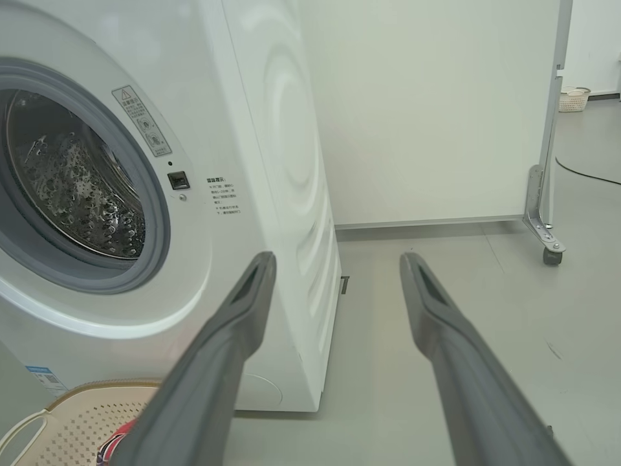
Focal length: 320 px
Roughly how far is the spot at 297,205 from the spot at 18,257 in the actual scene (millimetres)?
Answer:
The spot at 297,205 and the spot at 18,257 sit about 455 millimetres from each other.
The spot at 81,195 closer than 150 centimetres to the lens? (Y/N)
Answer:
Y
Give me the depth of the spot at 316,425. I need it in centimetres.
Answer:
The depth of the spot at 316,425 is 57 centimetres.
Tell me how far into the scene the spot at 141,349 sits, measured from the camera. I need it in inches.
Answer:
The distance between the lens and the spot at 141,349 is 21 inches.
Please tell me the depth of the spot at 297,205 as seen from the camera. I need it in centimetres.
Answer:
In camera coordinates, the spot at 297,205 has a depth of 56 centimetres.
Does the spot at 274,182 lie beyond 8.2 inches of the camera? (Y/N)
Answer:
Y
